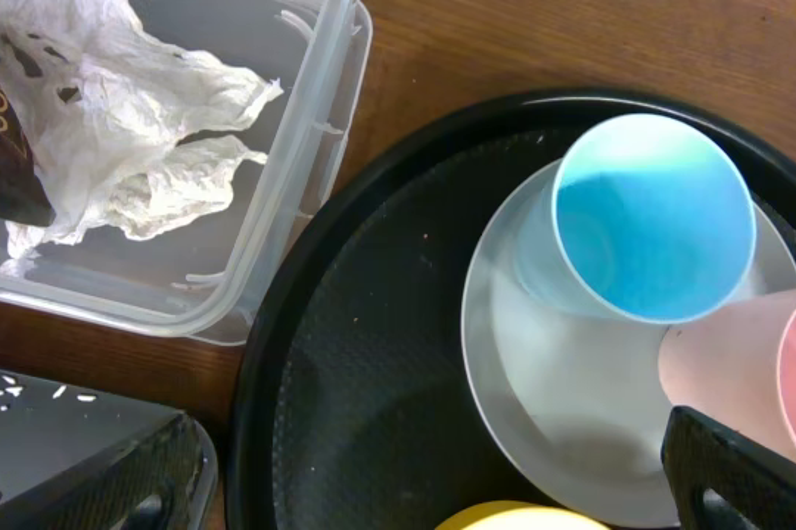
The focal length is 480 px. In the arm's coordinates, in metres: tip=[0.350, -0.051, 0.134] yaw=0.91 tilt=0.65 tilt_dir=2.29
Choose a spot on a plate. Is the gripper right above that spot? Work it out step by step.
Plate: at (574, 405)
Spot straight below the gripper: (391, 387)
Offset right in the image ≈ 0.093 m
Offset up in the image ≈ -0.009 m
Image right, in the arm's axes = (cos(yaw), sin(yaw)) = (cos(0.91), sin(0.91)) = (0.614, 0.790)
Image up, in the arm's axes = (-sin(yaw), cos(yaw)) = (-0.790, 0.614)
Move = offset right * image right + offset up * image up = 0.093 * (0.614, 0.790) + (-0.009) * (-0.790, 0.614) = (0.064, 0.068) m
New position = tip + move = (0.350, -0.051) + (0.064, 0.068) = (0.414, 0.017) m
Length of the move = sqrt(0.064^2 + 0.068^2) = 0.093 m
Lined up (within 0.02 m)? 0.093 >= 0.02, so no
